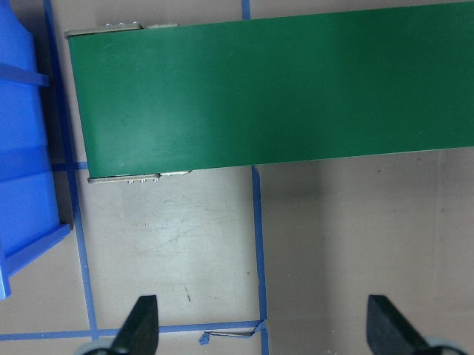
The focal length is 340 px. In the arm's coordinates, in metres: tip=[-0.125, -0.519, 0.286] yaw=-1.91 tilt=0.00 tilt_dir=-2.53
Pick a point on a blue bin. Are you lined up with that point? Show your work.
Blue bin: at (30, 227)
Where the gripper would land: (249, 197)
Gap right in the picture ≈ -0.248 m
Gap up in the picture ≈ -0.018 m
Picture right, in the arm's axes = (cos(yaw), sin(yaw)) = (cos(-1.91), sin(-1.91)) = (-0.333, -0.943)
Picture up, in the arm's axes = (-sin(yaw), cos(yaw)) = (0.943, -0.333)
Move = gap right · picture right + gap up · picture up = -0.248 · (-0.333, -0.943) + (-0.018) · (0.943, -0.333) = (0.066, 0.240) m
Goal = tip + move = (-0.125, -0.519) + (0.066, 0.240) = (-0.059, -0.279) m
Length of the move = √(0.066² + 0.240²) = 0.249 m
Lined up (within 0.02 m)? 0.249 ≥ 0.02, so no
